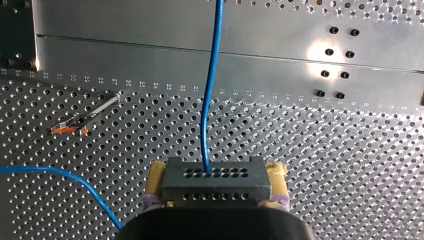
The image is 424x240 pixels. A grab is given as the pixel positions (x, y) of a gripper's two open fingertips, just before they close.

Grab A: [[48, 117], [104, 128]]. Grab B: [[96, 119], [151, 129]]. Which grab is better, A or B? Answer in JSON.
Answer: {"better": "A", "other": "finger_hits_object"}

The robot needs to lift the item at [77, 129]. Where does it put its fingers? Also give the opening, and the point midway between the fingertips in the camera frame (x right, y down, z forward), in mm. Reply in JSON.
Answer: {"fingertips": [[78, 103], [81, 141]], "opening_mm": 43, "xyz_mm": [-144, -6, 327]}

